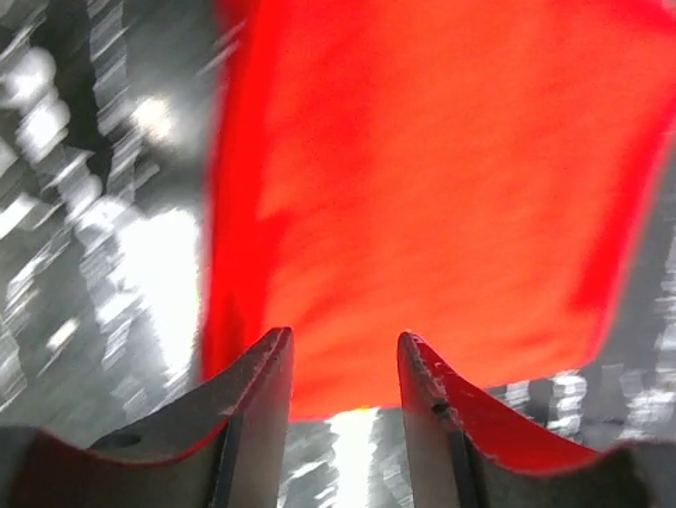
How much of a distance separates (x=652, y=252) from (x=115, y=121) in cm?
35.0

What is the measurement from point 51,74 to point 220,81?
0.055 metres

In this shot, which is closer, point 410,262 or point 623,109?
point 410,262

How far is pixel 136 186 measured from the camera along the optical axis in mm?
202

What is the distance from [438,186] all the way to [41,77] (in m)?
0.149

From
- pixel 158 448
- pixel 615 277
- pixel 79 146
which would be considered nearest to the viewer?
pixel 158 448

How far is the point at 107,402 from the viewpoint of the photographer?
225 millimetres

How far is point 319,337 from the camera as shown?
0.741 feet

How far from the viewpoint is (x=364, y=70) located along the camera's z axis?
0.200 m

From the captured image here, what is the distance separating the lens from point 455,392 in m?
0.098

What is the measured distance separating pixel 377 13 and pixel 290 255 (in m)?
0.093

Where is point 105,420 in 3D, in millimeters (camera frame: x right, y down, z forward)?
(-97, 70, 227)

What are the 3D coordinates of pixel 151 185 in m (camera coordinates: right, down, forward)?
(-0.069, -0.025, 0.205)

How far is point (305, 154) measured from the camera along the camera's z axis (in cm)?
20.6

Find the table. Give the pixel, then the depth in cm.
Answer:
(353, 493), 31.3 cm

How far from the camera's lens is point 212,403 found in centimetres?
9.2

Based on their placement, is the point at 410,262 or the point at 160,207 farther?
the point at 410,262

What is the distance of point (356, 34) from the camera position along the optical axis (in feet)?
0.636
